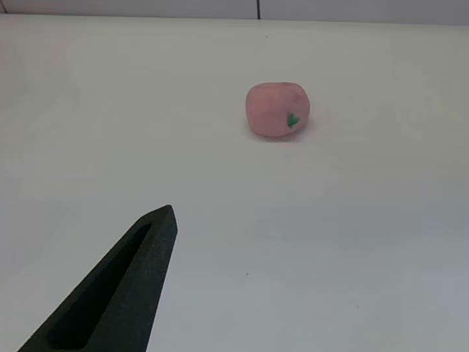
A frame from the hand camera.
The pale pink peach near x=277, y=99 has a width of 6.2 cm.
